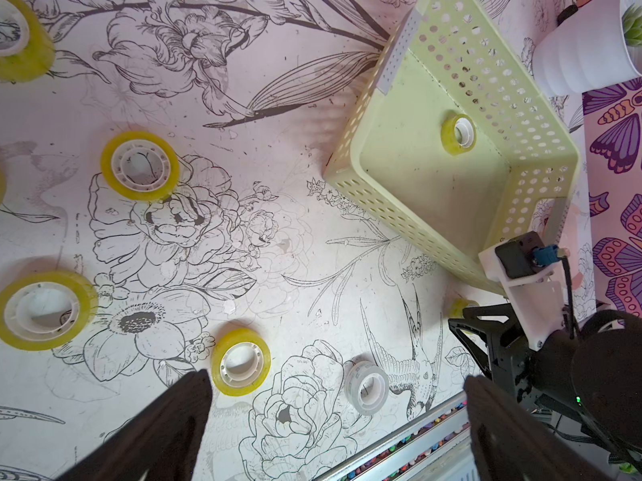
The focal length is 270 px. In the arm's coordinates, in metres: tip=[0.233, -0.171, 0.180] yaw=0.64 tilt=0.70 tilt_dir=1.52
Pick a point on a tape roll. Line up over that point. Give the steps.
Tape roll: pixel (46, 306)
Spot straight below the gripper: (251, 304)
Gap right in the picture: about -0.137 m
Gap up in the picture: about 0.011 m
Picture right, in the arm's axes = (cos(yaw), sin(yaw)) = (cos(0.64), sin(0.64)) = (0.802, 0.597)
Picture up, in the arm's axes = (-sin(yaw), cos(yaw)) = (-0.597, 0.802)
Move = gap right * picture right + gap up * picture up = -0.137 * (0.802, 0.597) + 0.011 * (-0.597, 0.802) = (-0.116, -0.073) m
Goal = tip + move = (0.233, -0.171) + (-0.116, -0.073) = (0.117, -0.244) m
Length of the move = sqrt((-0.116)^2 + (-0.073)^2) = 0.137 m
Lined up already (within 0.02 m)? 0.137 >= 0.02, so no
